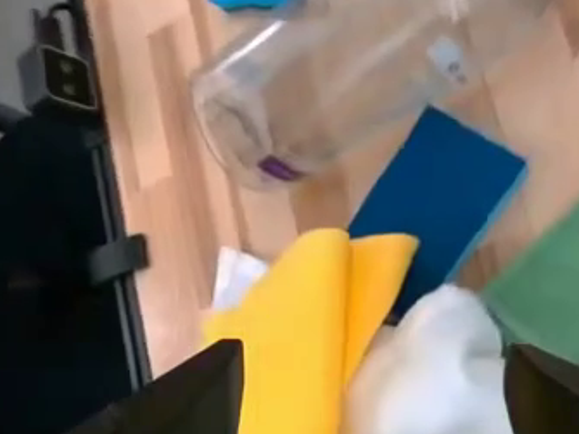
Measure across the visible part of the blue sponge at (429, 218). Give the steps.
Physical span ≈ 6.5 cm
Edge pixels: (377, 183), (475, 249)
Span in the image = √((475 − 377)² + (249 − 183)²) = 118 px
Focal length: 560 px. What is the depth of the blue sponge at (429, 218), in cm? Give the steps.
Distance from the camera = focal length × physical span ÷ span in the image = 560 × 6.5 ÷ 118 = 30.8 cm
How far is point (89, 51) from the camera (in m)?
0.445
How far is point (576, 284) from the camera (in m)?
0.282
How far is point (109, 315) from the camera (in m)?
0.439
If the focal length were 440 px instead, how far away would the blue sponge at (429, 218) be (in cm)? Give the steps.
Distance from the camera = focal length × physical span ÷ span in the image = 440 × 6.5 ÷ 118 = 24.2 cm
